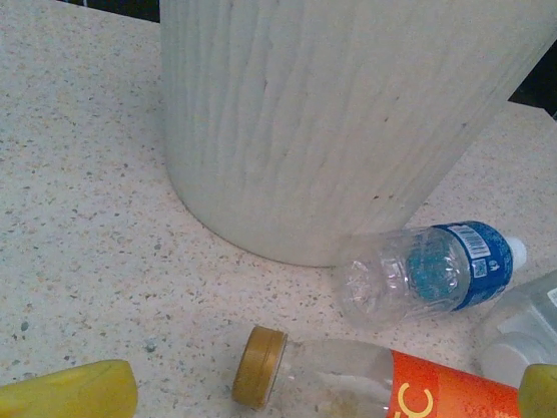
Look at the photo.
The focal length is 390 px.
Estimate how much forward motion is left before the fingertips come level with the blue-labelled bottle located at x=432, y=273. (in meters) around 0.15m
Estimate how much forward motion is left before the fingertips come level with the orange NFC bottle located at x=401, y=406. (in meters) around 0.06m
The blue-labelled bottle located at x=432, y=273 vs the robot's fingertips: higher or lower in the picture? higher
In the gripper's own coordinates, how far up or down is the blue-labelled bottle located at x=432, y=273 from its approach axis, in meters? down: 0.06m
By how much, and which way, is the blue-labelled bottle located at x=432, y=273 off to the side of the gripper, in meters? right: 0.07m
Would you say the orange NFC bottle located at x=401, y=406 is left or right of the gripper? right
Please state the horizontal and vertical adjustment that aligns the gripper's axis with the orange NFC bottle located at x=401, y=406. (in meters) right: 0.04m / down: 0.08m
